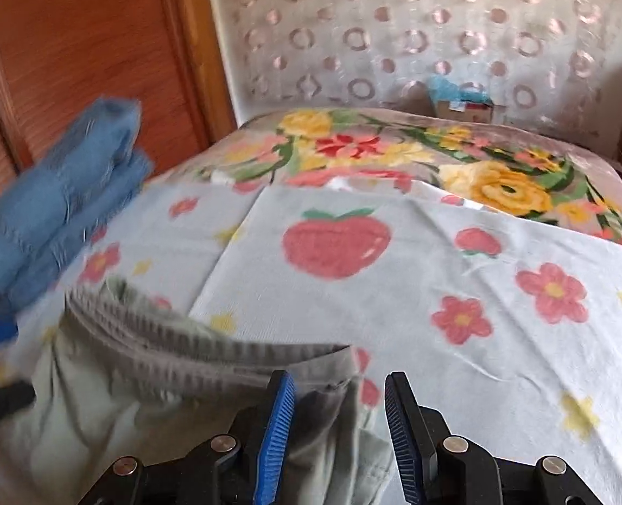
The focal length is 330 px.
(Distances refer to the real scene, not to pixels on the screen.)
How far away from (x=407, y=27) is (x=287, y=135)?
1051 millimetres

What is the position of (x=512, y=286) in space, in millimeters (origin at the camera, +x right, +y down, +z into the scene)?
(141, 20, 206)

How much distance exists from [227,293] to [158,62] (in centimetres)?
108.9

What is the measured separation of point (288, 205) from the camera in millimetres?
318

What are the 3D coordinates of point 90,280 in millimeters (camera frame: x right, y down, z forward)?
(-207, 18, 268)

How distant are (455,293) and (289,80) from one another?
6.610 feet

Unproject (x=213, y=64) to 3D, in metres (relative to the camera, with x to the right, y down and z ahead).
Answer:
(-0.628, -1.201, 1.843)

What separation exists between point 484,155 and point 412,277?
889mm

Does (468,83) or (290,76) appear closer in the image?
(468,83)

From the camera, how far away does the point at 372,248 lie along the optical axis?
254mm

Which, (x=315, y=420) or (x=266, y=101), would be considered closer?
(x=315, y=420)

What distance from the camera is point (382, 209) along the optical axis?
0.291 meters

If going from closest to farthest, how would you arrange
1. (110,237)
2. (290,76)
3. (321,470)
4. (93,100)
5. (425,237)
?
1. (321,470)
2. (425,237)
3. (110,237)
4. (93,100)
5. (290,76)

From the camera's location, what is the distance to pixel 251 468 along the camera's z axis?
0.218 ft

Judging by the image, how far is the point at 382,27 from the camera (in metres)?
1.498

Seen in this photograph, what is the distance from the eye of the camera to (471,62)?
145.1 centimetres

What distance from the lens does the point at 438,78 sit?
158.1 cm

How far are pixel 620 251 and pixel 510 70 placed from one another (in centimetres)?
169.8

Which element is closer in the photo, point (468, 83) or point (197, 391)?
point (197, 391)

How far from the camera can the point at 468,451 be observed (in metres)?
0.064

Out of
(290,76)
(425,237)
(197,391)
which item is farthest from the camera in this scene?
(290,76)

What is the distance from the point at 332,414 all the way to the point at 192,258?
0.628 ft

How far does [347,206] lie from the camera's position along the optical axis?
0.985 ft
